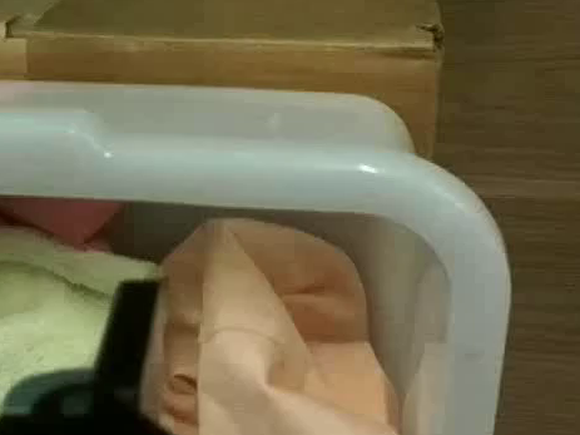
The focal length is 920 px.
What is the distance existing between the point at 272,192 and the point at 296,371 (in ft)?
0.271

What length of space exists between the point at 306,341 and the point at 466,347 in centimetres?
10.1

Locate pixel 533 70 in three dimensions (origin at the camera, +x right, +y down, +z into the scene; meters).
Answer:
(0.144, -0.088, 0.555)

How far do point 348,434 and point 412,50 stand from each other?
0.120 meters

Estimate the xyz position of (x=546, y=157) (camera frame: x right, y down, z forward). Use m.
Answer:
(0.159, -0.038, 0.582)

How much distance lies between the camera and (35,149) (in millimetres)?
208

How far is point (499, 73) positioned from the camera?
55.8 centimetres

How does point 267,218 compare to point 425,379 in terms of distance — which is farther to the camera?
point 267,218

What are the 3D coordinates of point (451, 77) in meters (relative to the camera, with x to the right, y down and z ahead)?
(0.097, -0.085, 0.559)

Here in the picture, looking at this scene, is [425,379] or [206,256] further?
[206,256]

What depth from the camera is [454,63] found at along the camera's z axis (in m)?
0.555

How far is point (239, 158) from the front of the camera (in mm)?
209

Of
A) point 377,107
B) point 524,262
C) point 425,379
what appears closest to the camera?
point 425,379

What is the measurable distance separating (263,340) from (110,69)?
0.102 m

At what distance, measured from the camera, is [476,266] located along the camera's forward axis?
8.45 inches

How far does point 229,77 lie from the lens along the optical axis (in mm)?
297

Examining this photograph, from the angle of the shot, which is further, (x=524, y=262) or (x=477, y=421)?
(x=524, y=262)

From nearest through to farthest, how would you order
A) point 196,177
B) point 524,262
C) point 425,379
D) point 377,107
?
point 196,177
point 425,379
point 377,107
point 524,262

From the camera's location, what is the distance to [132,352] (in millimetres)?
130

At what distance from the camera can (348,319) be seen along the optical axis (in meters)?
0.318

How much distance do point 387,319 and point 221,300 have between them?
0.061 metres

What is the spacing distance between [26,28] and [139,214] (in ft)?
0.243

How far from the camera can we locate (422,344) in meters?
0.246
